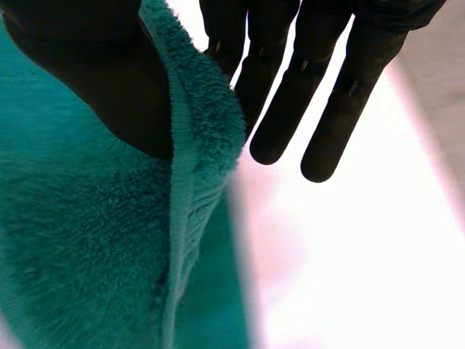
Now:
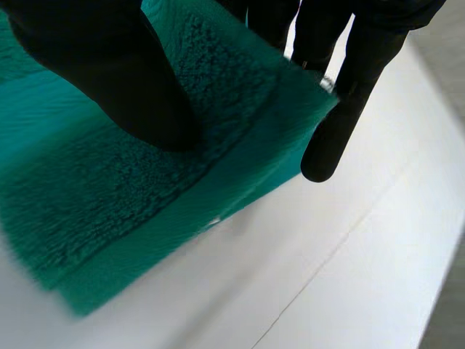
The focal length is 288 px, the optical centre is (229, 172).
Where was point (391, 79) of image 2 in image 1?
[416, 242]
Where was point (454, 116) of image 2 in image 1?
out of view
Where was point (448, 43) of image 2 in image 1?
out of view
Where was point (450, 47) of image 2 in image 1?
out of view
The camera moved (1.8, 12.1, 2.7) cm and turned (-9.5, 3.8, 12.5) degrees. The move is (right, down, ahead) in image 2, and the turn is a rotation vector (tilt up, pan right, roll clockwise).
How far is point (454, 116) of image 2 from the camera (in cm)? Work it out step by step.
Match in image 1: out of view, so can't triangulate
Depth: about 52.8 cm
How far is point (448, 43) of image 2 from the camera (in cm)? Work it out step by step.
Match in image 1: out of view, so can't triangulate
Depth: about 49.4 cm
